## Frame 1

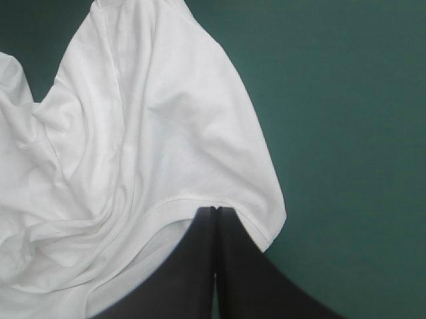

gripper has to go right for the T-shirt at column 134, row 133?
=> no
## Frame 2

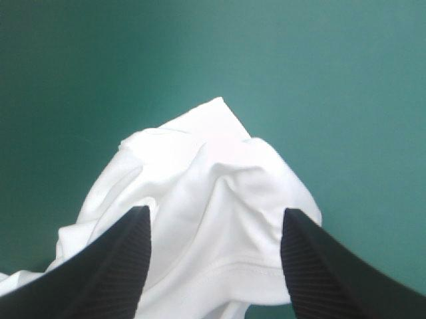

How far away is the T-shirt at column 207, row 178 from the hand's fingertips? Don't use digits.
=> five centimetres
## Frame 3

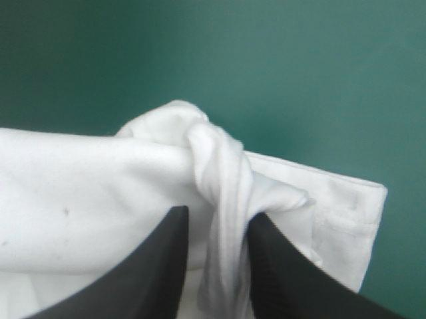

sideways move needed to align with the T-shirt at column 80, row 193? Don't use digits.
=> five centimetres to the left
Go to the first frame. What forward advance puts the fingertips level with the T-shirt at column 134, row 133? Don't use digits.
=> twenty-two centimetres
